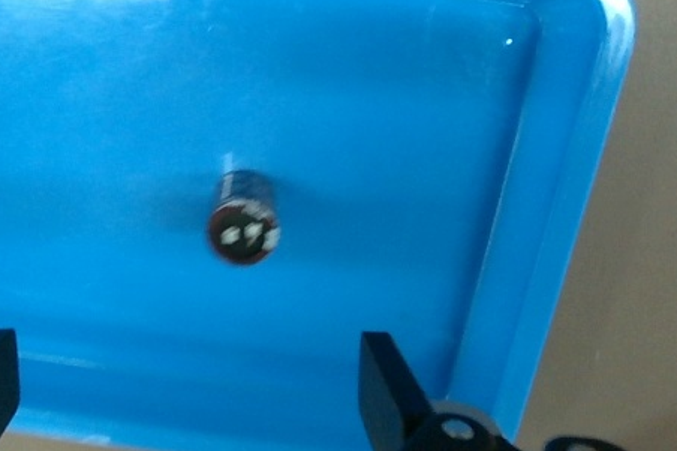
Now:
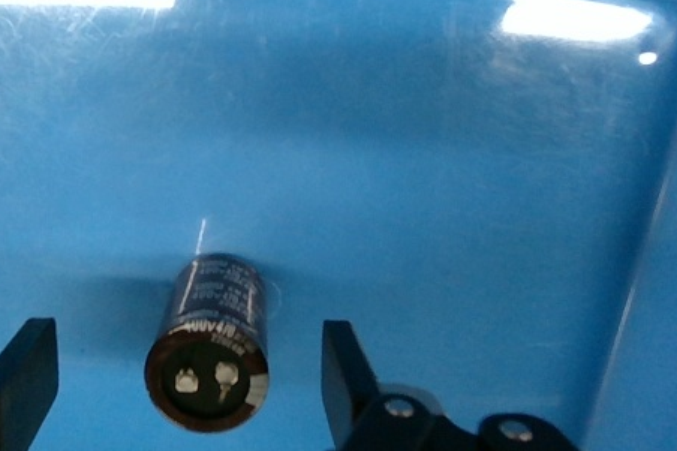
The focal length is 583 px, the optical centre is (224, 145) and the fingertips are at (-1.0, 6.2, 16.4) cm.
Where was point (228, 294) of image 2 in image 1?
[252, 188]
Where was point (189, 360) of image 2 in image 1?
[231, 223]
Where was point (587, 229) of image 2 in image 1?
[475, 150]
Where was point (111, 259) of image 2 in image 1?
[173, 176]
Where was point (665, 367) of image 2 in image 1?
[521, 236]
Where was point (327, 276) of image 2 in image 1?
[312, 182]
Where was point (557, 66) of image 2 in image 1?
[454, 48]
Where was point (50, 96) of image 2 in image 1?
[135, 70]
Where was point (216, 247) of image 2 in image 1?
[241, 166]
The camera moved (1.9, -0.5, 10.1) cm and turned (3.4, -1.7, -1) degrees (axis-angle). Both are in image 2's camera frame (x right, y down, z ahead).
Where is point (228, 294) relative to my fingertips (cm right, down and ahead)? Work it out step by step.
Same point in image 1: (252, 188)
Lens distortion: small
Without the rotation = (252, 188) rotated by (-3.4, 1.7, 1) degrees = (269, 224)
Shift in y = 224 - 294 = -70 px
Pixels from centre = 224 - 145 = 79 px
Depth = (focal length * move down - pixels from centre * move ahead) / shift = (583 * (-0.5) - 79 * 10.1) / (-70) = (-291.5 - 797.9) / (-70) = -1089.4 / (-70) = 15.6 cm
Right of the camera = (x - centre x) * depth / focal length = (228 - 224) * 15.6 / 583 = 0.1 cm
Down from the camera = (y - centre y) * depth / focal length = (294 - 145) * 15.6 / 583 = 4.0 cm
Offset = (right, down, depth) - fingertips = (0.1, 4.0, 15.6) - (-1.0, 6.2, 16.4) = (1.1, -2.2, -0.8) cm
Is that point where the fingertips would close? no
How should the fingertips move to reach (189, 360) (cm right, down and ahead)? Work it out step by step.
Same point in image 1: (231, 223)
Lens distortion: small
Without the rotation = (231, 223) rotated by (-3.4, 1.7, 1) degrees = (247, 259)
Shift in y = 259 - 360 = -101 px
Pixels from centre = 259 - 145 = 114 px
Depth = (focal length * move down - pixels from centre * move ahead) / shift = (583 * (-0.5) - 114 * 10.1) / (-101) = (-291.5 - 1151.4) / (-101) = -1442.9 / (-101) = 14.3 cm
Right of the camera = (x - centre x) * depth / focal length = (189 - 224) * 14.3 / 583 = -0.9 cm
Down from the camera = (y - centre y) * depth / focal length = (360 - 145) * 14.3 / 583 = 5.3 cm
Offset = (right, down, depth) - fingertips = (-0.9, 5.3, 14.3) - (-1.0, 6.2, 16.4) = (0.1, -0.9, -2.1) cm
Is that point where the fingertips would close? maybe
